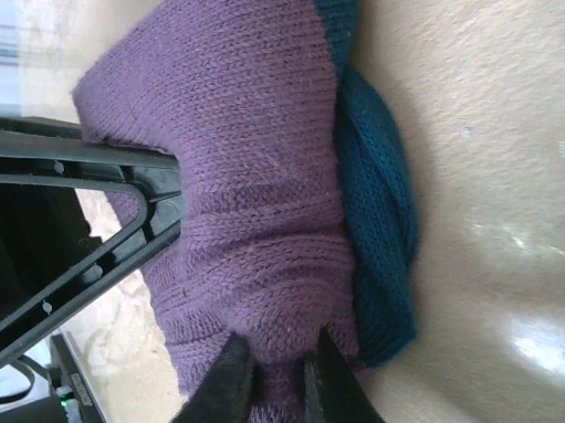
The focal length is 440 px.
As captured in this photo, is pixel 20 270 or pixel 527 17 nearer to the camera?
pixel 527 17

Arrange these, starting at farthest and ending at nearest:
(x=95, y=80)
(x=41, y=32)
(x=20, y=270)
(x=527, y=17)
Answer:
(x=41, y=32) → (x=20, y=270) → (x=95, y=80) → (x=527, y=17)

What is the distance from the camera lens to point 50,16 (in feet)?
1.100

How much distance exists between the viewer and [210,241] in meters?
0.081

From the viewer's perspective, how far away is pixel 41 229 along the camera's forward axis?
0.420 feet

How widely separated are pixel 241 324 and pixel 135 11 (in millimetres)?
178

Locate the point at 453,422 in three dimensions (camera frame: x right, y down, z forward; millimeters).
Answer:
(36, 44, 92)

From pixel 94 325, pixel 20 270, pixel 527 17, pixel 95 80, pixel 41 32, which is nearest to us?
pixel 527 17

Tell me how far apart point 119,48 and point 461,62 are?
6.9cm

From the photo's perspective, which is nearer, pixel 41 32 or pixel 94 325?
pixel 94 325

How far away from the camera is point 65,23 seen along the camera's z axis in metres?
0.302

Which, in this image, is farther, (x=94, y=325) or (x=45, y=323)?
(x=94, y=325)

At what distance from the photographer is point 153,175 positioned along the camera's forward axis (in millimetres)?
98

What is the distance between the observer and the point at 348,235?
3.54 inches

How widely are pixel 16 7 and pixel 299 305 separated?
0.524m

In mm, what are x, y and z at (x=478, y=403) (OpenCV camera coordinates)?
(39, 38, 87)

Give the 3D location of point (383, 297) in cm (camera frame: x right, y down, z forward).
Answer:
(2.1, 1.8, 9.2)

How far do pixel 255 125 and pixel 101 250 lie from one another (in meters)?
0.053

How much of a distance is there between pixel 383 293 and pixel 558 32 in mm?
56

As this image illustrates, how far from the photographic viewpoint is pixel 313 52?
3.31 inches

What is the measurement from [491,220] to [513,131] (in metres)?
0.016

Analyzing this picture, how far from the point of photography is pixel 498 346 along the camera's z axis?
0.271 ft

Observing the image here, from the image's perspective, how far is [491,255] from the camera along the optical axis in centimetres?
8.1
